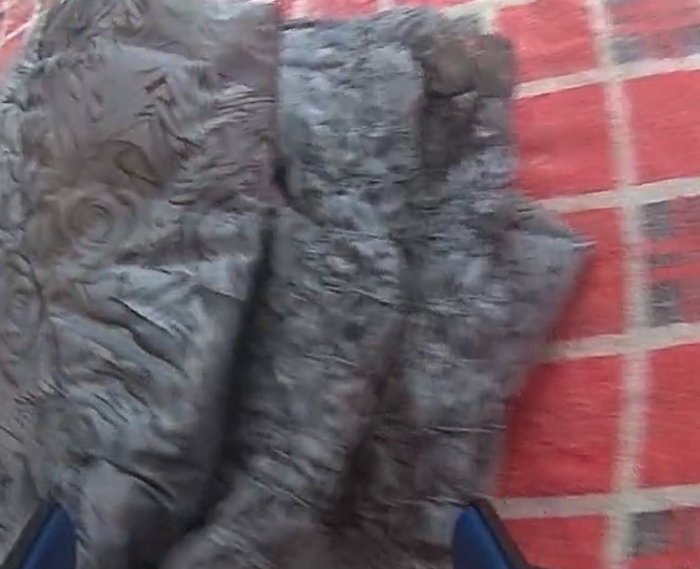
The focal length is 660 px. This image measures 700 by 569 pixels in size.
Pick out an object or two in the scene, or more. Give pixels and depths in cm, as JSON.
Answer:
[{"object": "grey rose-patterned garment", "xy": [219, 331], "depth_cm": 16.7}]

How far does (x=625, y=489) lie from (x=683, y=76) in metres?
0.150

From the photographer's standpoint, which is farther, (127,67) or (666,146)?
(666,146)

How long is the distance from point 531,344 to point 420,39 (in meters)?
0.105

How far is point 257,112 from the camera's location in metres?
0.181

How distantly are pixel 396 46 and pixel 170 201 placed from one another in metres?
0.090

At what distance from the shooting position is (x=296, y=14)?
31.3cm

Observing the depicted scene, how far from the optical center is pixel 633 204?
21.5 centimetres

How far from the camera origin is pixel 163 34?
183 millimetres

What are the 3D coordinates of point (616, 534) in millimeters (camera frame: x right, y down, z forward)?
(87, 76, 186)

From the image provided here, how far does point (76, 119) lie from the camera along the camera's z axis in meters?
0.182

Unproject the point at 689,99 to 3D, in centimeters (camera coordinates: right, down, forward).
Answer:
(12.7, -7.0, 21.5)

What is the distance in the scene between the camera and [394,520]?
0.179 metres

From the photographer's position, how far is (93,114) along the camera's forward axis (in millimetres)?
180

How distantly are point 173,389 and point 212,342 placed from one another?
0.016 meters

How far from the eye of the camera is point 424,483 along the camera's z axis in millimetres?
179

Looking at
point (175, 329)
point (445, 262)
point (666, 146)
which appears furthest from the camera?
point (666, 146)

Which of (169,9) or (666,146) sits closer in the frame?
(169,9)
